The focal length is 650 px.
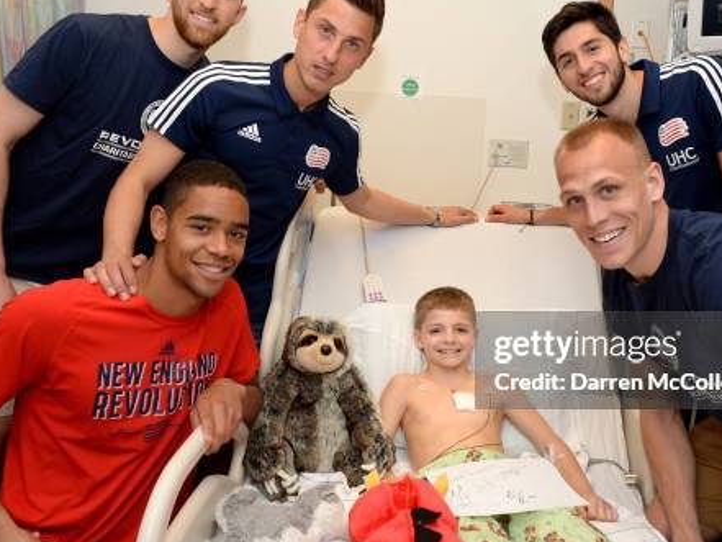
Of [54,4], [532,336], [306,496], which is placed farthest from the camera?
[54,4]

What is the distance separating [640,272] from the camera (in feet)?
5.00

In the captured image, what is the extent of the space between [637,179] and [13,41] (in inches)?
103

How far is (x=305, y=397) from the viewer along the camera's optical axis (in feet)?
5.95

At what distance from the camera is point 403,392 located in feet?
6.59

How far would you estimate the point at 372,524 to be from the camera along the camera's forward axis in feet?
4.45

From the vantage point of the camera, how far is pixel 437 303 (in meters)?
2.08

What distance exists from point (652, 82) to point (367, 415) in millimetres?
1329

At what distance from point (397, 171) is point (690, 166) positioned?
5.31 ft

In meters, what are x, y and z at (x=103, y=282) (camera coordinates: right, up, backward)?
(-0.57, -0.02, -1.49)

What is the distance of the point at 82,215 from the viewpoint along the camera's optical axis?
6.44 feet

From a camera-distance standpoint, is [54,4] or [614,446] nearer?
[614,446]

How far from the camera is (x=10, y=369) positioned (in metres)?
1.39

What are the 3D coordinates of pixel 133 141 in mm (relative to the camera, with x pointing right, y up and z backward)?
(-671, 383, -1942)

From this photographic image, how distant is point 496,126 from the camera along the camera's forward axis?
328 cm

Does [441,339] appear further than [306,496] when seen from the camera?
Yes

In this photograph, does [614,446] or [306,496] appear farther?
[614,446]

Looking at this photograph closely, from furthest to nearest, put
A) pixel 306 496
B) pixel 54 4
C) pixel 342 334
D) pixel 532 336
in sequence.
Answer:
pixel 54 4 → pixel 532 336 → pixel 342 334 → pixel 306 496

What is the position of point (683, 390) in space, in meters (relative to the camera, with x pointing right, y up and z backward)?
(0.86, -0.32, -1.73)

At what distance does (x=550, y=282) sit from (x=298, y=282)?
0.91 meters

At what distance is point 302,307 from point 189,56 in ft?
2.95

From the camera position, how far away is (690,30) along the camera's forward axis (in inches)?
114

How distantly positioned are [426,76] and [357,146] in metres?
1.28
